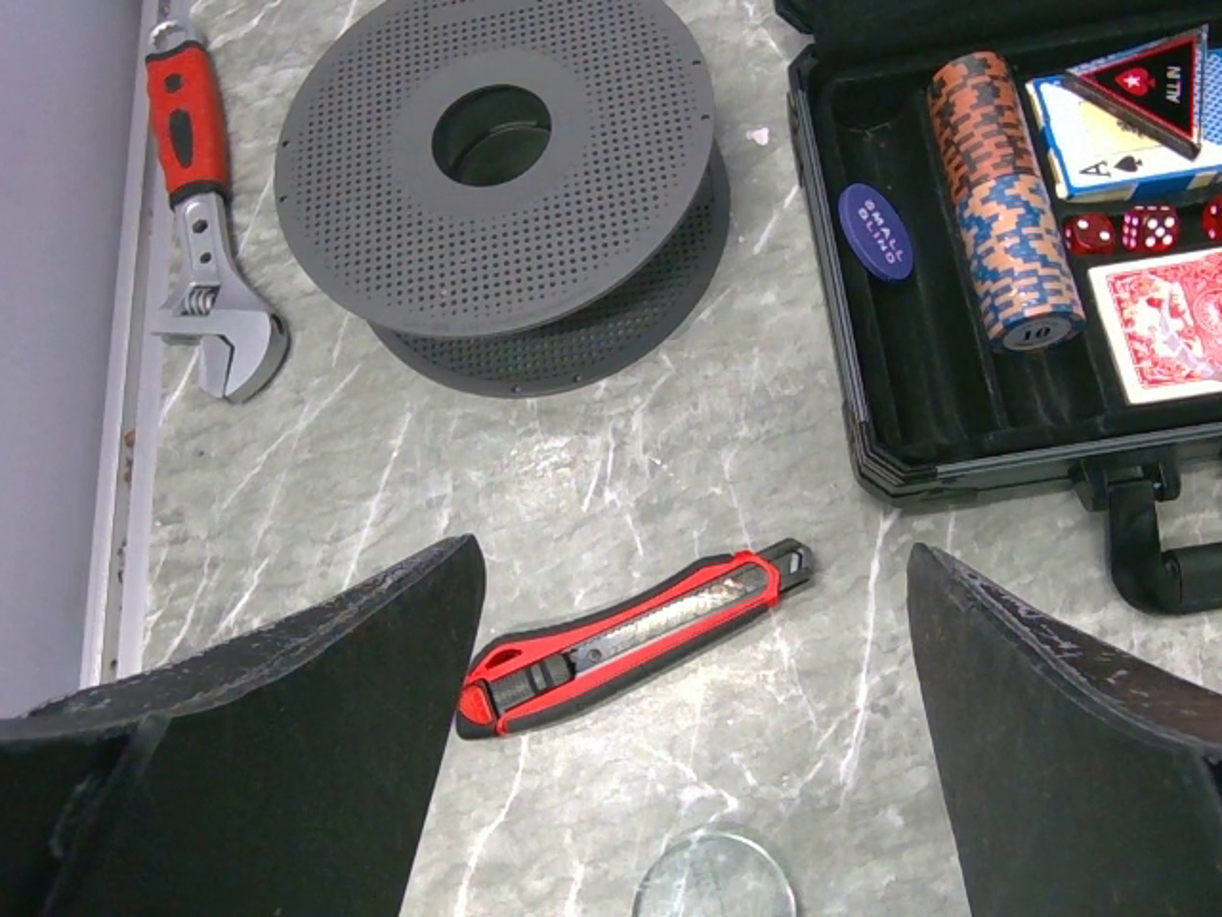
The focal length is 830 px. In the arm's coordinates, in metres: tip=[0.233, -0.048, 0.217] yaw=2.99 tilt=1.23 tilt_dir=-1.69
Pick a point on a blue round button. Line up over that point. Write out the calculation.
Blue round button: pixel (875, 230)
Spot straight below the gripper: (752, 673)
Gap right in the picture ~ 0.057 m
Gap up in the picture ~ 0.188 m
Picture right, in the arm's axes = (cos(yaw), sin(yaw)) = (cos(2.99), sin(2.99)) = (-0.989, 0.151)
Picture up, in the arm's axes = (-sin(yaw), cos(yaw)) = (-0.151, -0.989)
Move = gap right * picture right + gap up * picture up = 0.057 * (-0.989, 0.151) + 0.188 * (-0.151, -0.989) = (-0.085, -0.177) m
Target = tip + move = (0.233, -0.048) + (-0.085, -0.177) = (0.148, -0.225) m
Distance to move = sqrt((-0.085)**2 + (-0.177)**2) = 0.196 m
Lined up before the move (within 0.02 m)? 0.196 >= 0.02, so no
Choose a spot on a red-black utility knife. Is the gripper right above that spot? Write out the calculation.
Red-black utility knife: pixel (634, 623)
Spot straight below the gripper: (752, 673)
Gap right in the picture ~ -0.047 m
Gap up in the picture ~ 0.019 m
Picture right, in the arm's axes = (cos(yaw), sin(yaw)) = (cos(2.99), sin(2.99)) = (-0.989, 0.151)
Picture up, in the arm's axes = (-sin(yaw), cos(yaw)) = (-0.151, -0.989)
Move = gap right * picture right + gap up * picture up = -0.047 * (-0.989, 0.151) + 0.019 * (-0.151, -0.989) = (0.044, -0.026) m
Target = tip + move = (0.233, -0.048) + (0.044, -0.026) = (0.277, -0.074) m
Distance to move = sqrt(0.044**2 + (-0.026)**2) = 0.051 m
Lined up (within 0.02 m)? 0.051 >= 0.02, so no
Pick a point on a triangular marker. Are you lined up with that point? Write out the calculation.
Triangular marker: pixel (1148, 86)
Spot straight below the gripper: (752, 673)
Gap right in the picture ~ 0.183 m
Gap up in the picture ~ 0.255 m
Picture right, in the arm's axes = (cos(yaw), sin(yaw)) = (cos(2.99), sin(2.99)) = (-0.989, 0.151)
Picture up, in the arm's axes = (-sin(yaw), cos(yaw)) = (-0.151, -0.989)
Move = gap right * picture right + gap up * picture up = 0.183 * (-0.989, 0.151) + 0.255 * (-0.151, -0.989) = (-0.219, -0.225) m
Target = tip + move = (0.233, -0.048) + (-0.219, -0.225) = (0.014, -0.273) m
Distance to move = sqrt((-0.219)**2 + (-0.225)**2) = 0.314 m
Lined up (within 0.02 m)? 0.314 >= 0.02, so no
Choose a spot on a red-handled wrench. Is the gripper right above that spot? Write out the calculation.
Red-handled wrench: pixel (205, 211)
Spot straight below the gripper: (752, 673)
Gap right in the picture ~ -0.290 m
Gap up in the picture ~ 0.236 m
Picture right, in the arm's axes = (cos(yaw), sin(yaw)) = (cos(2.99), sin(2.99)) = (-0.989, 0.151)
Picture up, in the arm's axes = (-sin(yaw), cos(yaw)) = (-0.151, -0.989)
Move = gap right * picture right + gap up * picture up = -0.290 * (-0.989, 0.151) + 0.236 * (-0.151, -0.989) = (0.251, -0.277) m
Target = tip + move = (0.233, -0.048) + (0.251, -0.277) = (0.484, -0.325) m
Distance to move = sqrt(0.251**2 + (-0.277)**2) = 0.374 m
Lined up (within 0.02 m)? 0.374 >= 0.02, so no
